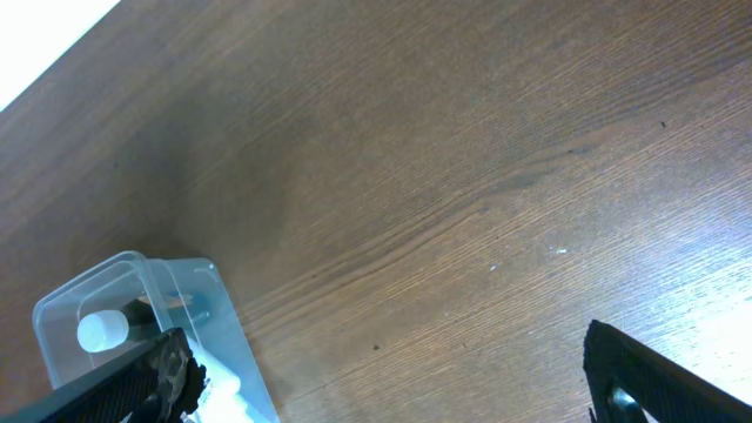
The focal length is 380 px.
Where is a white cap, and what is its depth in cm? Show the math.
Pixel: (102, 327)
Endpoints: (103, 310), (103, 350)
Size in pixels = 350 - 310 = 40 px
True size ≈ 3.0 cm
Distance from the camera = focal length * true size / size in pixels = 380 * 3.0 / 40 = 28.5 cm
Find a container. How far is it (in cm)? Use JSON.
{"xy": [179, 286], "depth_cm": 33.2}
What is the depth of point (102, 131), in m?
0.445
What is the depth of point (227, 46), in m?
0.401
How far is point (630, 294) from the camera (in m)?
0.296
